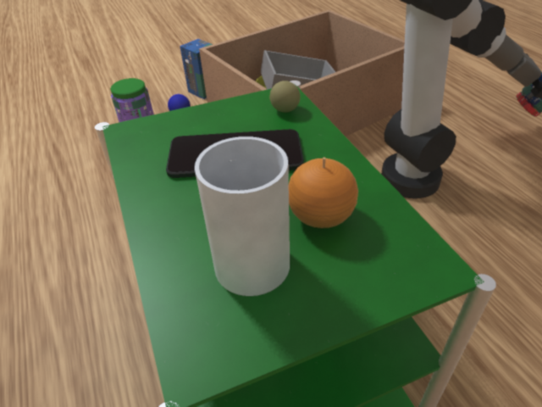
Find the distance between the ball @ x=178, y=102 and the camera. Tell me briefly.
Its depth is about 109.4 centimeters.

Find the distance between the ball @ x=178, y=102 and the mug @ x=246, y=214. Tell me briefly.
Roughly 85.5 centimeters.

Depth reading at the mug @ x=246, y=214? Tell me briefly.
It's 30.7 centimeters away.

Distance of the spot at pixel x=322, y=50 from camera < 70 centimeters?
no

Which lies at the greater depth: the spot at pixel x=201, y=212 or the spot at pixel x=450, y=386? Tell me briefly.
It would be the spot at pixel x=450, y=386.

how far away is the spot at pixel x=374, y=14 from the camera in this shot
Tell me briefly.
The camera is 162.2 centimeters from the spot at pixel x=374, y=14.

